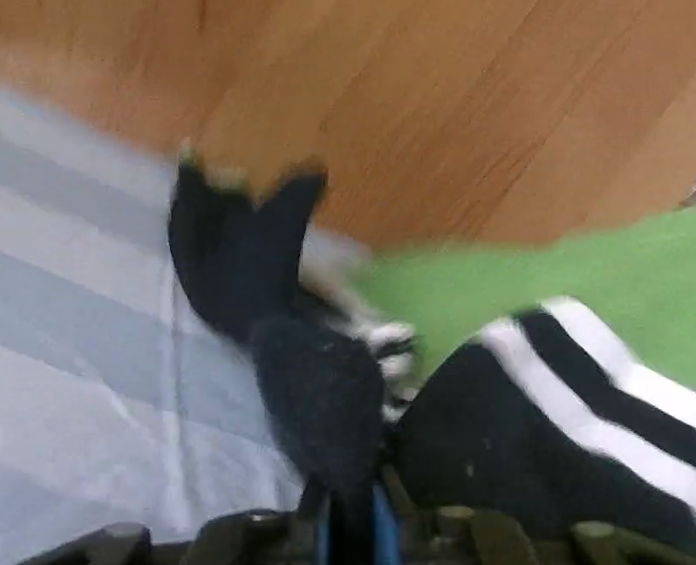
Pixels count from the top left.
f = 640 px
From the camera, how far is the surface at <355, 49> (cm)? No need to be exact. 56
Distance of the surface at <543, 153> from the lens (cm)? No need to be exact. 64
How far do you reckon the surface at <193, 83> is from the surface at <367, 47> (cm)? No need to be exact. 16
The surface at <125, 65> to the surface at <355, 49>, how far (cm)? No need to be exact. 21
Checking: how far is the surface at <258, 99> from my camera right now (cm)? No need to be exact. 57
please estimate depth for the surface at <125, 65>
Give it in cm. No need to be exact. 53
